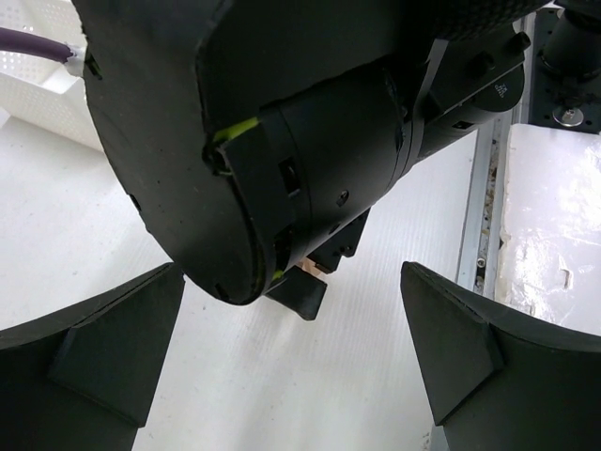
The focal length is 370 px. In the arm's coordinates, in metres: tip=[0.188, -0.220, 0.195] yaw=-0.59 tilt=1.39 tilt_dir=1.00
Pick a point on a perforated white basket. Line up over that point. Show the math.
Perforated white basket: pixel (40, 94)
Spot straight below the gripper: (322, 354)
Error right in the image ≈ -0.274 m
Error up in the image ≈ 0.247 m
Image right, in the arm's axes = (cos(yaw), sin(yaw)) = (cos(-0.59), sin(-0.59)) = (0.831, -0.556)
Image up, in the arm's axes = (-sin(yaw), cos(yaw)) = (0.556, 0.831)
Move = error right × image right + error up × image up = -0.274 × (0.831, -0.556) + 0.247 × (0.556, 0.831) = (-0.090, 0.358) m
Goal = tip + move = (0.188, -0.220) + (-0.090, 0.358) = (0.098, 0.138) m
Distance to move = √((-0.090)² + 0.358²) = 0.369 m
Lined up before moving (within 0.02 m)? 0.369 ≥ 0.02, so no
